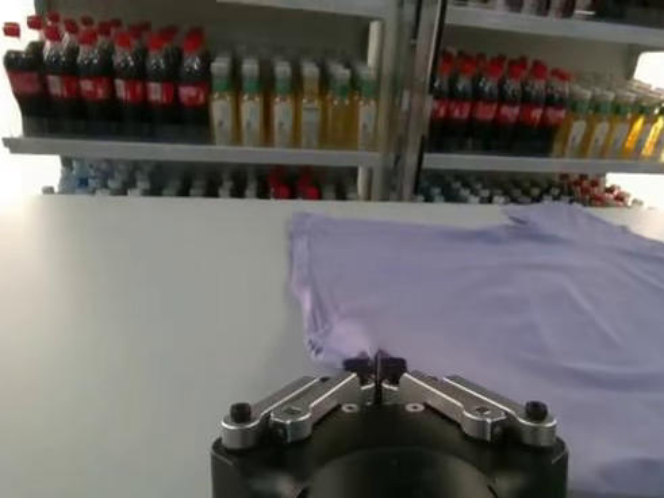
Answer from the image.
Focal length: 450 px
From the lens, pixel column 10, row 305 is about 402 mm away.
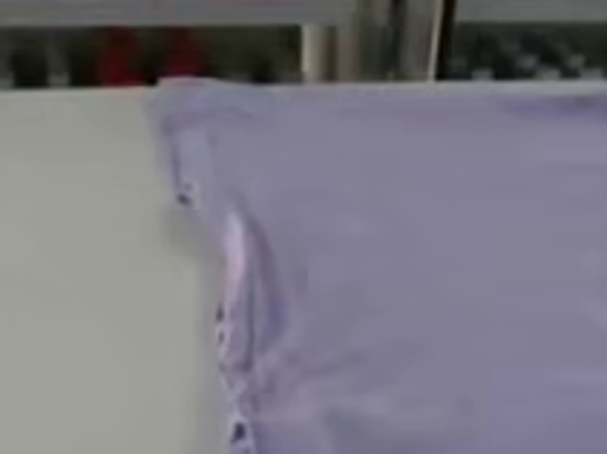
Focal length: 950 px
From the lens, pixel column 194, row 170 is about 479 mm away.
